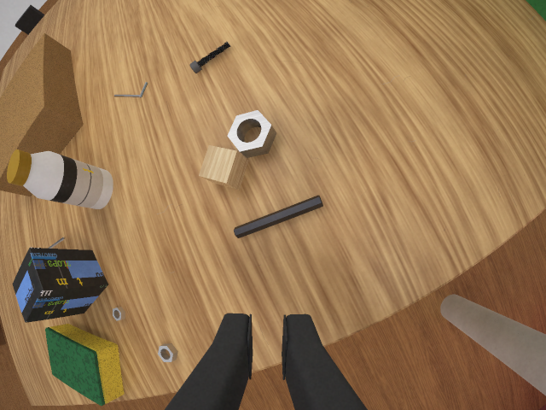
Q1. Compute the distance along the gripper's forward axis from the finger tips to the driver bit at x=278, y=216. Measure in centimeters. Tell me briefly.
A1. 11.2 cm.

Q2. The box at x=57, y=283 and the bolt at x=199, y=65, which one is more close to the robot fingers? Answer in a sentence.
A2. The box is nearest.

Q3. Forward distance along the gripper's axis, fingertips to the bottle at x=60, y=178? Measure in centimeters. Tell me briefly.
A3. 11.7 cm ahead.

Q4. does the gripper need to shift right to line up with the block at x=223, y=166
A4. no

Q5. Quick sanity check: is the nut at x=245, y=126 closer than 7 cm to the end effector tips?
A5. no

